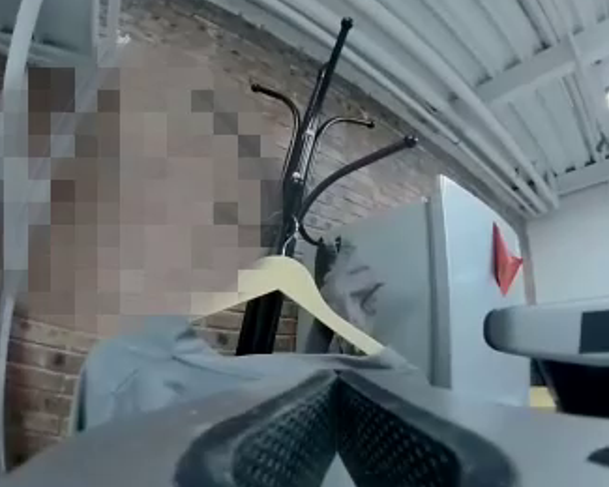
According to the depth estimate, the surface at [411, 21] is 4.5 feet from the camera.
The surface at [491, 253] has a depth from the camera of 2.0 feet.
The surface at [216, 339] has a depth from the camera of 2.8 feet.
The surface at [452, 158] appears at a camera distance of 6.6 feet.
